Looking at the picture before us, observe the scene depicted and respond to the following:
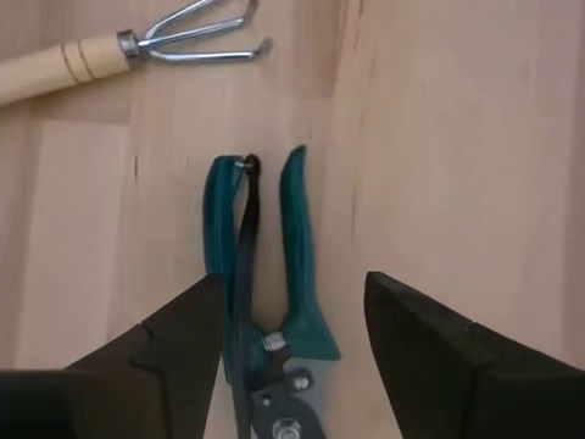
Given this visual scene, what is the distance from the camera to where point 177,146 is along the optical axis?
0.178 metres

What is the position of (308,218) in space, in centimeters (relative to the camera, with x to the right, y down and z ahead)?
(0.7, 0.0, 17.0)

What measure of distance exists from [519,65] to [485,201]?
0.065m

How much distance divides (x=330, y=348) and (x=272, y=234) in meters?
0.055

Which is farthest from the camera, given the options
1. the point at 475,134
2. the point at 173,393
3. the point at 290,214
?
the point at 475,134

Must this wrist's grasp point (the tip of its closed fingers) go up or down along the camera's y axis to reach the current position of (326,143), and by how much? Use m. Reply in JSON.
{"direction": "up", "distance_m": 0.054}

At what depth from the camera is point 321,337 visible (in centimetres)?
16.8

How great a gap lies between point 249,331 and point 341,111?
0.106 metres

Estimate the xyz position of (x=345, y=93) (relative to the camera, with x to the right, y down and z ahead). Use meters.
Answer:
(0.024, -0.058, 0.184)

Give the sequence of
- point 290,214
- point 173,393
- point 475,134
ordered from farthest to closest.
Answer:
point 475,134, point 290,214, point 173,393

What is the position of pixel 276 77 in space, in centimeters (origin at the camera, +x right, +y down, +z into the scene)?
(-0.8, -6.5, 18.2)

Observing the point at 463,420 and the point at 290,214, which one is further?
the point at 290,214

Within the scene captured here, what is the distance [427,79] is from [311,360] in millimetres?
136

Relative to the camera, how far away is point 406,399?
0.085 meters

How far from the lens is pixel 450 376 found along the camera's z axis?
0.070 m

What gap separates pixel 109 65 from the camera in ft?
0.543

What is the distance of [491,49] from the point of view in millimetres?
189

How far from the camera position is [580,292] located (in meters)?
0.187

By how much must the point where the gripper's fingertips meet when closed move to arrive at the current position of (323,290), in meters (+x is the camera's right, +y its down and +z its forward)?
(0.012, 0.013, 0.070)

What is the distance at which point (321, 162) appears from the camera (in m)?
0.182

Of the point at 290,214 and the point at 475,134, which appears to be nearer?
the point at 290,214

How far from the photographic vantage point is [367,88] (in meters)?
0.185

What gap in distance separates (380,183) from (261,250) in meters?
0.062

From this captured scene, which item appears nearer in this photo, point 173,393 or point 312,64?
point 173,393

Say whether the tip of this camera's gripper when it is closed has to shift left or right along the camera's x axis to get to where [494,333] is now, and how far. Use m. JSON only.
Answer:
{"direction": "right", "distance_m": 0.035}

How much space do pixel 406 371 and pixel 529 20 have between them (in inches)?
7.26

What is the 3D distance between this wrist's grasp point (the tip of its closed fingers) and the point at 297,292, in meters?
0.058
